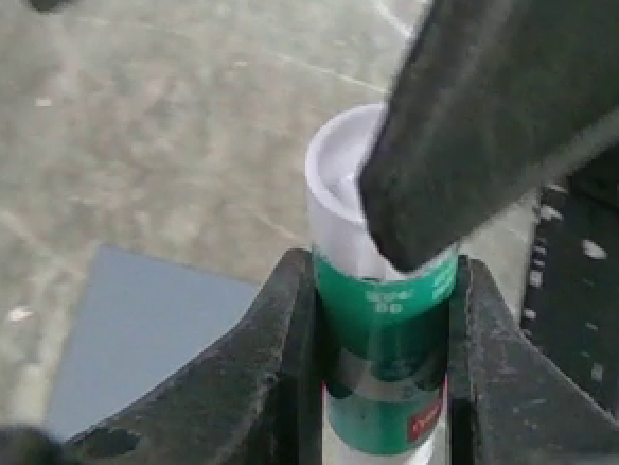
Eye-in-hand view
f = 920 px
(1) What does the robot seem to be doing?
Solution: It seems to be picking up or moving a green and white tube-shaped object.
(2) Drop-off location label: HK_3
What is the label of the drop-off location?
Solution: HK_3
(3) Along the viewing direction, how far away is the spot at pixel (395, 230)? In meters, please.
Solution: 0.082 m.
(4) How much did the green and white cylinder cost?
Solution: The photo doesn't show its price, so I can't tell.
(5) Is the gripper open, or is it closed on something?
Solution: The gripper is closed around a green and white cylinder.
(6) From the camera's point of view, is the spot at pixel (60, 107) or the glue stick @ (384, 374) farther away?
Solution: The spot at pixel (60, 107).
